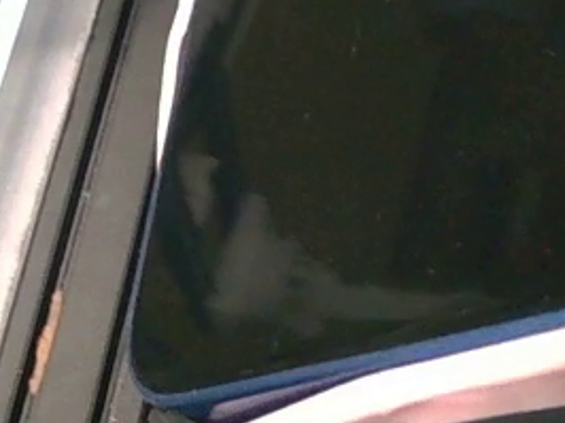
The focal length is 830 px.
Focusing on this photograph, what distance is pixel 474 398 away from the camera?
0.203ft

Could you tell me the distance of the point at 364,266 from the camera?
71mm

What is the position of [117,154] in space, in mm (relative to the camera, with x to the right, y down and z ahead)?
(-67, -23, 333)

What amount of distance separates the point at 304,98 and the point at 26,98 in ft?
0.903

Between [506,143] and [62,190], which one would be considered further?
[62,190]

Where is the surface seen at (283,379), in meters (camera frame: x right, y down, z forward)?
(0.000, 0.014, 0.073)

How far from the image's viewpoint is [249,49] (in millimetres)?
100

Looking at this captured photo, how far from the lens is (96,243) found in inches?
12.67

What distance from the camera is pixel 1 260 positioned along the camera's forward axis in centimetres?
31.8

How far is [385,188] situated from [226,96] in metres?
0.032

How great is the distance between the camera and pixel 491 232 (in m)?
0.063

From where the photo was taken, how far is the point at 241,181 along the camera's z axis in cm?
8.9

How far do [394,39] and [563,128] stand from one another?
24mm

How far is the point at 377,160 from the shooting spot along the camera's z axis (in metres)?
0.076

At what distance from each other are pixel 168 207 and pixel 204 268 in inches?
0.50

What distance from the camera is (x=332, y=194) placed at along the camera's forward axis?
7.8cm

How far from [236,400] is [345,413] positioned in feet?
0.047

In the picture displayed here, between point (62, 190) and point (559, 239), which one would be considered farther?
point (62, 190)

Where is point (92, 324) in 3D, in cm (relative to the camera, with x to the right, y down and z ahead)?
(-7.2, 4.2, 31.3)
